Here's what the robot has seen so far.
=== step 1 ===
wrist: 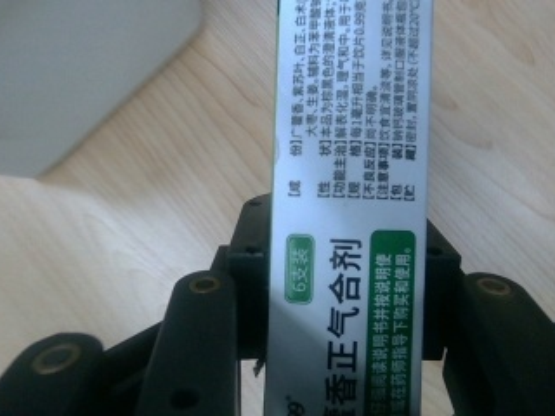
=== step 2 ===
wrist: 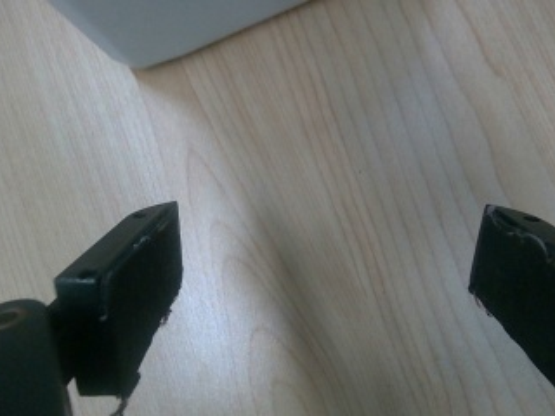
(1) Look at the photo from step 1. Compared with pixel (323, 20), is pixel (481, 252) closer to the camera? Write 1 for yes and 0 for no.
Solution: 0
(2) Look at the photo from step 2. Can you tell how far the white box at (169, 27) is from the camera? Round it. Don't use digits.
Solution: five inches
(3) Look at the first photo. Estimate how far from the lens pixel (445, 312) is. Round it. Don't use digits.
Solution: three inches
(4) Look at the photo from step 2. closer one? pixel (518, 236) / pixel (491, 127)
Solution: pixel (518, 236)
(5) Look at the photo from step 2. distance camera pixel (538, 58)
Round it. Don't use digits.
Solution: six inches
